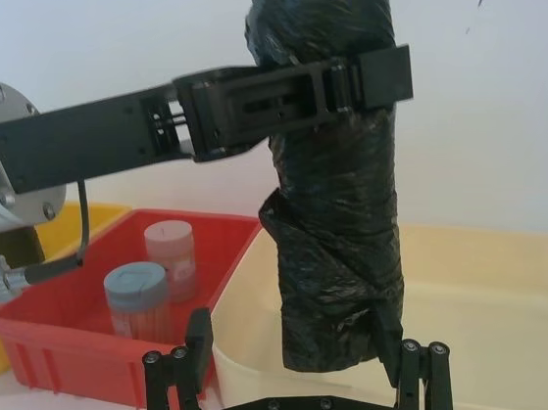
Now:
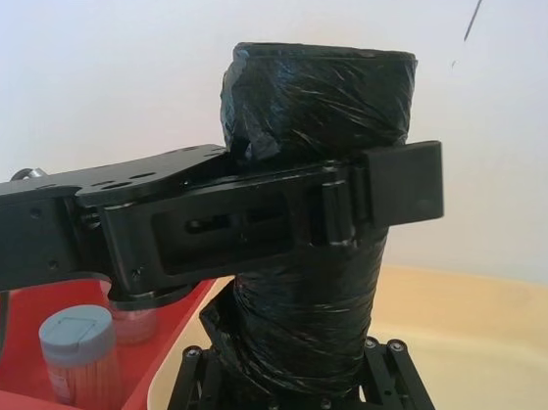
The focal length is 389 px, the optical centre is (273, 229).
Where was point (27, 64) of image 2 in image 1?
[65, 51]
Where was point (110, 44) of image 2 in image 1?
[142, 28]
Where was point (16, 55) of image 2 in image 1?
[54, 43]
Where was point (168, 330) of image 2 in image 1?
[207, 291]
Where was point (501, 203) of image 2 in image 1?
[518, 163]
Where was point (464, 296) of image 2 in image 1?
[484, 251]
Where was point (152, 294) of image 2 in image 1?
moved
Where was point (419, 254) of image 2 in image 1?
[439, 217]
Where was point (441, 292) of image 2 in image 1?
[462, 248]
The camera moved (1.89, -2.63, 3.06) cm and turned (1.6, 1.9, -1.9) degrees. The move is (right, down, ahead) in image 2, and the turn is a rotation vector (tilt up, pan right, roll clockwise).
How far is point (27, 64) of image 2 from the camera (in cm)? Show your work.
In image 1: (65, 51)
Lens distortion: small
With the camera's turn undone = (65, 51) rotated by (-1.6, -1.9, 1.9) degrees = (57, 54)
Disparity in x = 57 − 27 = 30 px
Pixels from centre = 57 − 273 = -216 px
Depth = (focal length × move right − pixels from centre × move ahead) / disparity = (389 × 1.89 − (-216) × 3.06) / 30 = (735.21 − (-660.96)) / 30 = 1396.17 / 30 = 46.5 cm
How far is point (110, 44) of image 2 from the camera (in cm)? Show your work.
In image 1: (142, 28)
Lens distortion: small
With the camera's turn undone = (142, 28) rotated by (-1.6, -1.9, 1.9) degrees = (136, 35)
Disparity in x = 136 − 110 = 26 px
Pixels from centre = 136 − 273 = -137 px
Depth = (focal length × move right − pixels from centre × move ahead) / disparity = (389 × 1.89 − (-137) × 3.06) / 26 = (735.21 − (-419.22)) / 26 = 1154.43 / 26 = 44.4 cm
